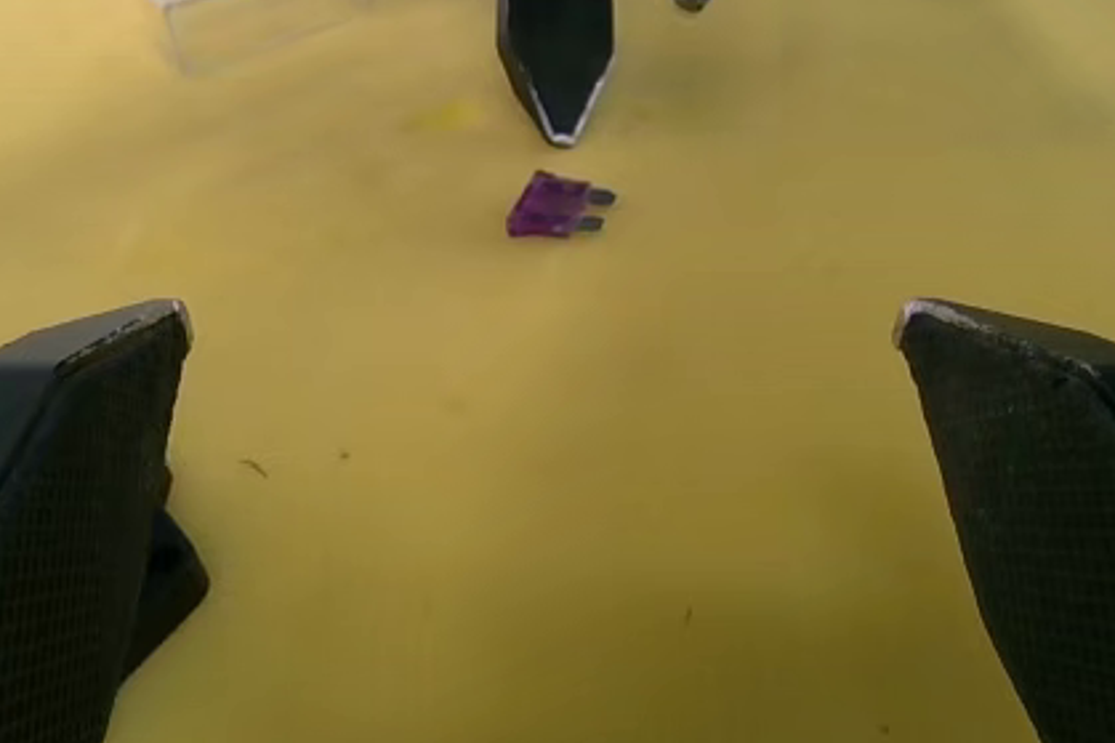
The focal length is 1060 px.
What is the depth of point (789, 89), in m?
0.249
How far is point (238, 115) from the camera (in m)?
0.294
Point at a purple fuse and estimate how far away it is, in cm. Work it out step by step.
Location: (557, 206)
Edge pixels: (517, 203), (610, 203)
Apparent size = 610 − 517 = 93 px
True size ≈ 2.0 cm
Distance from the camera = focal length × true size / apparent size = 1060 × 2.0 / 93 = 22.8 cm
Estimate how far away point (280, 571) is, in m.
0.157
